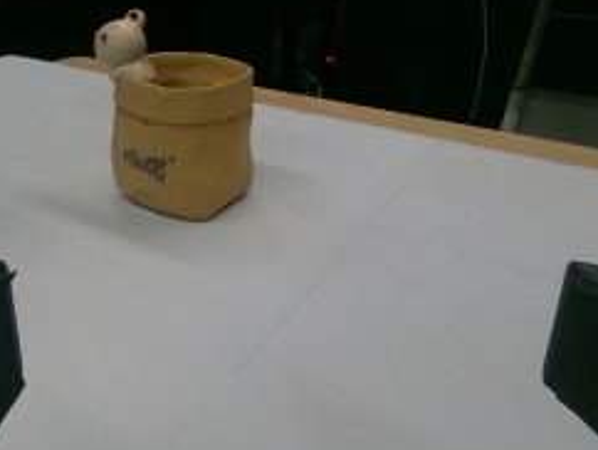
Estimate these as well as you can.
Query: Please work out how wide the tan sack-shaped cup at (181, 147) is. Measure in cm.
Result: Around 7.6 centimetres, I'd say.
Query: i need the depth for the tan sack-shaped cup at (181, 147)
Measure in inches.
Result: The camera is 11.2 inches from the tan sack-shaped cup at (181, 147).
